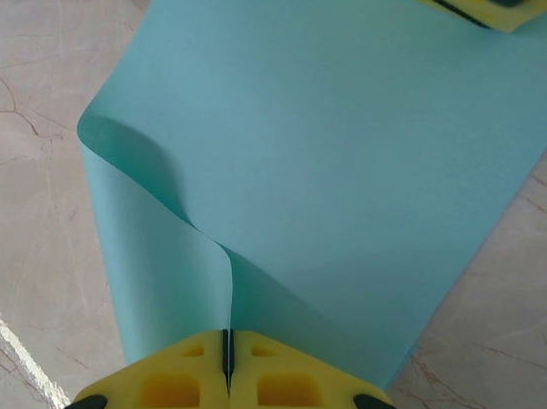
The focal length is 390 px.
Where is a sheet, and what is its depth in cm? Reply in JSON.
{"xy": [339, 144], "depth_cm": 8.7}
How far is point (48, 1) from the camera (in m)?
0.114
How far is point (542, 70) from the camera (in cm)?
7.6
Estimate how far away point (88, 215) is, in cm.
10.9
